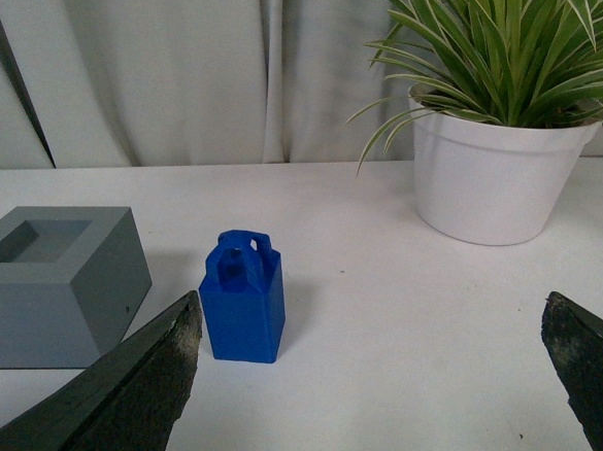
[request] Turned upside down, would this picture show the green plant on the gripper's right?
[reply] no
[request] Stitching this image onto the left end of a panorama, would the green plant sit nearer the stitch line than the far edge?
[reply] yes
